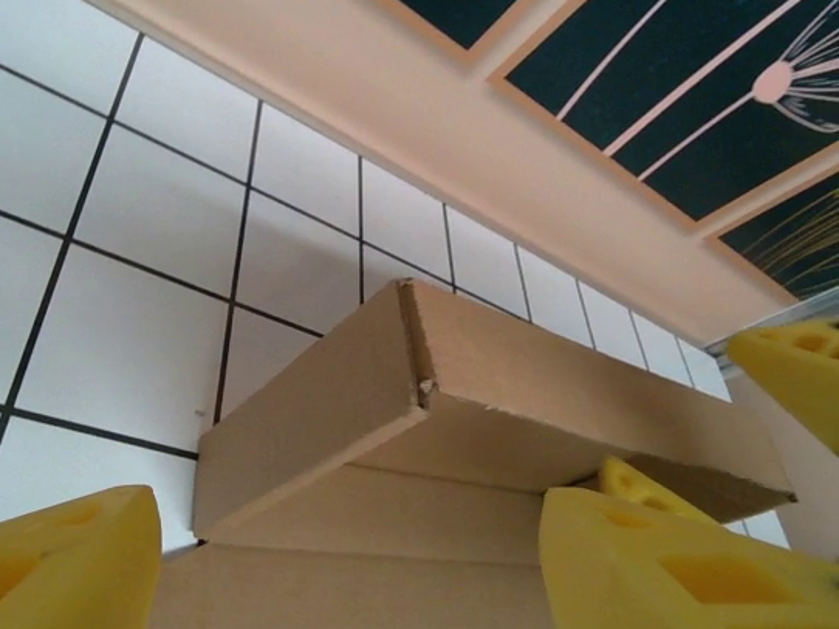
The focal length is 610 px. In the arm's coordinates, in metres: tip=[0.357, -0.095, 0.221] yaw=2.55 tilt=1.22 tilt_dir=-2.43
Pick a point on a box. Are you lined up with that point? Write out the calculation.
Box: at (369, 490)
Spot straight below the gripper: below the picture
Offset right in the picture ~ 0.167 m
Offset up in the picture ~ 0.104 m
Picture right, in the arm's axes = (cos(yaw), sin(yaw)) = (cos(2.55), sin(2.55)) = (-0.830, 0.558)
Picture up, in the arm's axes = (-sin(yaw), cos(yaw)) = (-0.558, -0.830)
Move = offset right * picture right + offset up * picture up = 0.167 * (-0.830, 0.558) + 0.104 * (-0.558, -0.830) = (-0.197, 0.007) m
Goal = tip + move = (0.357, -0.095) + (-0.197, 0.007) = (0.160, -0.088) m
Length of the move = sqrt((-0.197)**2 + 0.007**2) = 0.197 m
Lined up (within 0.02 m)? 0.197 >= 0.02, so no
